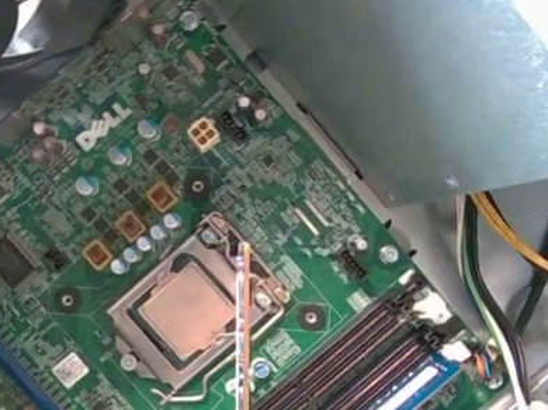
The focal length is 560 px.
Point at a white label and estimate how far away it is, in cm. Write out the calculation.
Position in the image: (100, 127)
Endpoints: (81, 145), (123, 108)
Apparent span = sqrt((123 - 81)^2 + (145 - 108)^2) = 56 px
True span ≈ 2.4 cm
Depth = focal length * true span / apparent span = 560 * 2.4 / 56 = 24.0 cm
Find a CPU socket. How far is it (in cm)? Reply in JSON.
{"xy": [174, 319], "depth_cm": 23.8}
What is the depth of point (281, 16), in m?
0.194
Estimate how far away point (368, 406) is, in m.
0.237
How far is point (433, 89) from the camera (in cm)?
14.4
